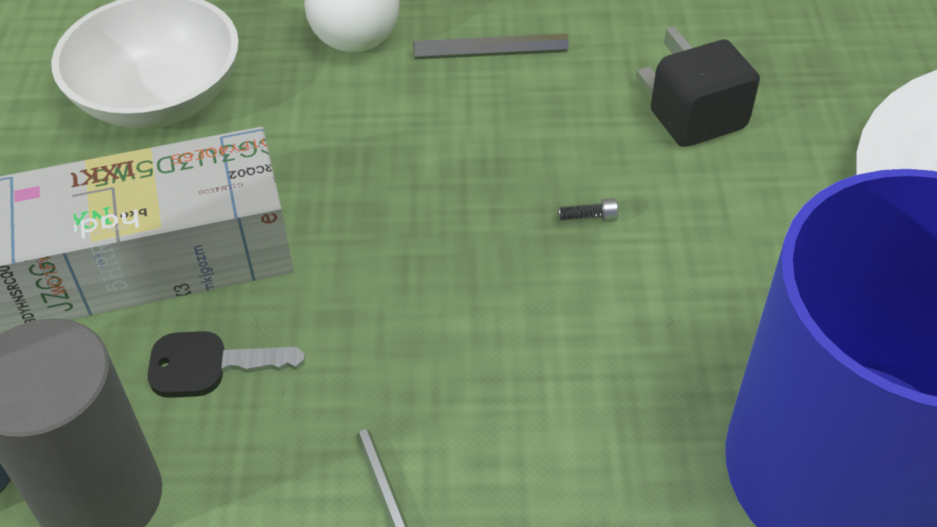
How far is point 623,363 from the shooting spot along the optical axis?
420mm

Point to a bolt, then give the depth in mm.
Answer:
(591,211), 460 mm

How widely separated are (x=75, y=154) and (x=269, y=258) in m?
0.116

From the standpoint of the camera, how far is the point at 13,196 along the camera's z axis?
426 millimetres

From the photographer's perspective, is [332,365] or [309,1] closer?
[332,365]

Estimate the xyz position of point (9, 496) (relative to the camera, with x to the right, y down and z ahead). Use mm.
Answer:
(-154, 79, 389)

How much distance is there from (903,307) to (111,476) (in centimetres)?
26.0

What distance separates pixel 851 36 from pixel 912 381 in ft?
0.648

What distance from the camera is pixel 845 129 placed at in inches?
19.55

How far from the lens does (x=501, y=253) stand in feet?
1.491

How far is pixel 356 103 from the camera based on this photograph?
1.679 feet

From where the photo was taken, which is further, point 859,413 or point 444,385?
point 444,385

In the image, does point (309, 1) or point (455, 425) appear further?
point (309, 1)

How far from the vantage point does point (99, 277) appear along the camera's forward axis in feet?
1.387

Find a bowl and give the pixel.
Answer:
(146, 61)

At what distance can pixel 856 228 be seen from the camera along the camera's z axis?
14.03 inches

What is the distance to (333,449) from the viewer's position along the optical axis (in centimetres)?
39.9

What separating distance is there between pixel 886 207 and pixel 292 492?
0.695 feet

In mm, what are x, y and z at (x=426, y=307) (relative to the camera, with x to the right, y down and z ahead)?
(-16, 17, 438)
